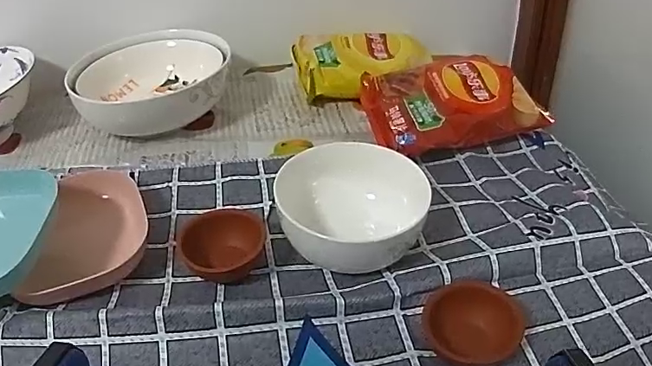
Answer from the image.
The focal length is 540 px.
Would a gripper nudging the small brown bowl at (220, 247) straight to the image's vertical midline push it right or left?
right
Does moving the small brown bowl at (220, 247) to the image centre require increasing its x-coordinate?
yes
